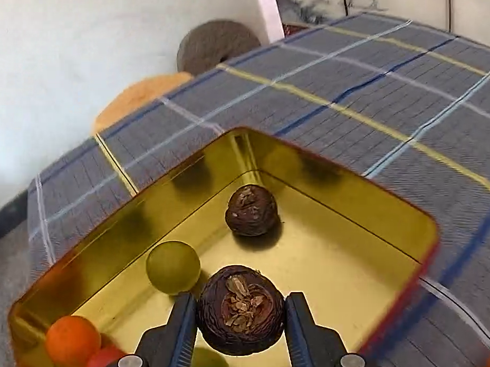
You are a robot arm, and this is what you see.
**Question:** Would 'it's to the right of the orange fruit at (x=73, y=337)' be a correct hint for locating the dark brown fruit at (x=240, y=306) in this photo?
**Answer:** yes

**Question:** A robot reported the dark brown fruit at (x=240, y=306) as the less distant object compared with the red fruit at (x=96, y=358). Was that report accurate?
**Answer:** yes

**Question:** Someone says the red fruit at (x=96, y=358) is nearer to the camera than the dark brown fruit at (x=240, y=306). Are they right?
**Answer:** no

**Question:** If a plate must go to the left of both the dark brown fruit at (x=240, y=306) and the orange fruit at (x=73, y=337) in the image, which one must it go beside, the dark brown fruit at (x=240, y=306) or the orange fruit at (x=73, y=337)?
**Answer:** the orange fruit

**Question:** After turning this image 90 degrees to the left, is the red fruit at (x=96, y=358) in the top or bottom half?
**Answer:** bottom

